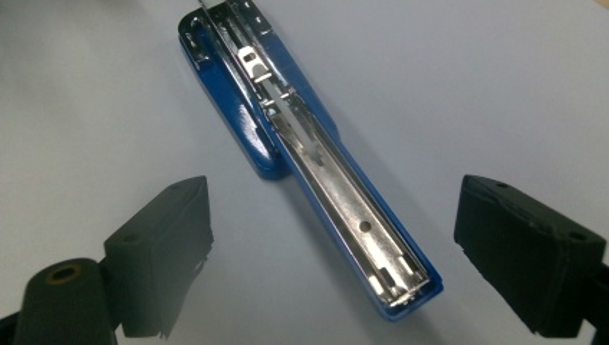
Query: Estimate how far from the lens the stapler near (316, 144) is.
A: 11.4in
B: 2.4in
C: 5.2in
Result: C
Query: what depth is the spot at (371, 144) at
A: 6.6in
B: 13.1in
Result: A
Query: Which of these two is further from the camera: the spot at (417, 17), the spot at (562, 178)?
A: the spot at (562, 178)
B: the spot at (417, 17)
Result: B
Query: Give the 3D distance separating the spot at (562, 178) and the stapler near (316, 144).
A: 2.2in
B: 4.8in
C: 1.0in
Result: B
Query: Estimate the camera's range to the spot at (81, 121).
A: 23.7in
B: 13.5in
C: 7.6in
Result: C
Query: Find the depth of the spot at (200, 101).
A: 14.4in
B: 7.5in
Result: B
Query: Could you work out the distance between the spot at (81, 121) and the spot at (200, 101)?
A: 3.0in
B: 0.7in
C: 1.4in
Result: A
